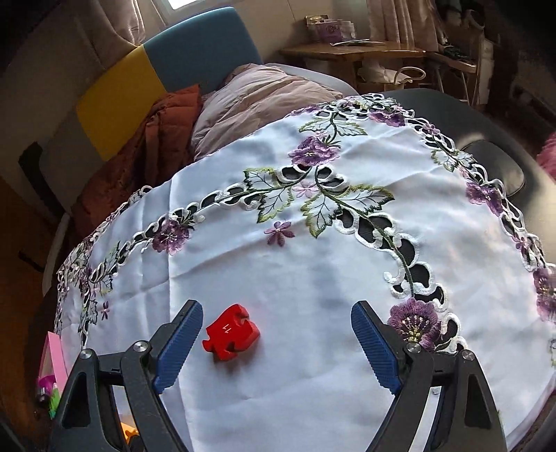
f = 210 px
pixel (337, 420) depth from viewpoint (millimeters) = 107
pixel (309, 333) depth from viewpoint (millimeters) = 149
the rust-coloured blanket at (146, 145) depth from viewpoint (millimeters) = 430
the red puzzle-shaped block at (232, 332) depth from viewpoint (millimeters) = 153
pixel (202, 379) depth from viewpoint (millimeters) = 149
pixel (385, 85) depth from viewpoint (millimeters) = 579
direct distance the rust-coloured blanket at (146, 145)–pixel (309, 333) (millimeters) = 555
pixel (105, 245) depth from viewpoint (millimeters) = 289
